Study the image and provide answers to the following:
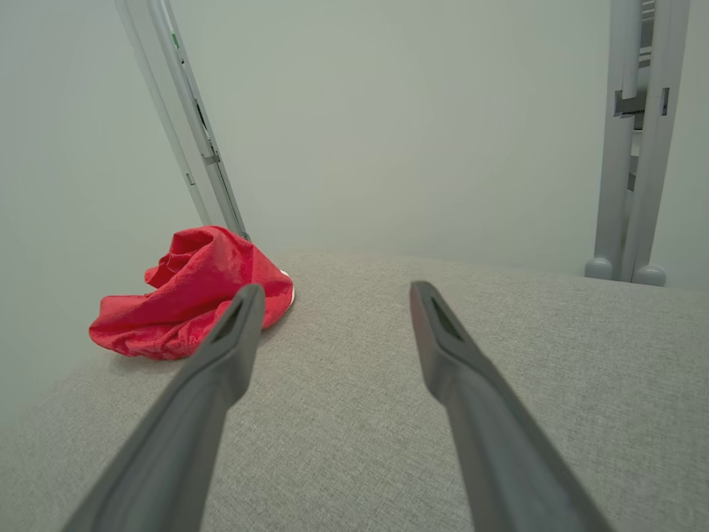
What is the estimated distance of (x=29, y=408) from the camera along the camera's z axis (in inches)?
14.97

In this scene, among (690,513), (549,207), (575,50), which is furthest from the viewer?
(549,207)

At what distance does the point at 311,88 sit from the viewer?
82.7 cm

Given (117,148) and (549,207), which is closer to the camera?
(549,207)

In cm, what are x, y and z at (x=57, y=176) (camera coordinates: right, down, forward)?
(-72.4, -22.0, 81.7)

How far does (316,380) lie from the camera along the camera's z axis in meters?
0.308

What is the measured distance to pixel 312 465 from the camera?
0.241 metres

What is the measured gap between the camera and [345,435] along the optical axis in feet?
0.836

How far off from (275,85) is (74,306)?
0.768 metres

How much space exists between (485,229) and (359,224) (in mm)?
312

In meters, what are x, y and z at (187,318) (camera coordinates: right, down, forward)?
(-0.179, 0.057, 0.379)

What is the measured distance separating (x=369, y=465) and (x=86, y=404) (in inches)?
12.40

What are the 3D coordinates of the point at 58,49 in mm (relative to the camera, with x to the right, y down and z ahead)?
(-699, -516, 779)

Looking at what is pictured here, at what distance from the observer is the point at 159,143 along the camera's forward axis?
1001mm

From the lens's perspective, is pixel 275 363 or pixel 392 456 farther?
pixel 275 363

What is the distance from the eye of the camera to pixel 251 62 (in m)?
0.887

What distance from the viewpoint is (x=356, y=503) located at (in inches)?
8.41

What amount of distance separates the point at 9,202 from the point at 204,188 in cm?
50.3

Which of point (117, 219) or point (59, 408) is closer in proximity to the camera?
point (59, 408)

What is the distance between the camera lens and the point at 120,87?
89.8 cm

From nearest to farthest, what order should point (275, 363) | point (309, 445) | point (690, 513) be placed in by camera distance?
point (690, 513)
point (309, 445)
point (275, 363)

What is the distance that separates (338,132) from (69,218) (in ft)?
2.318

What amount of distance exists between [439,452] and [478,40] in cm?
63.1
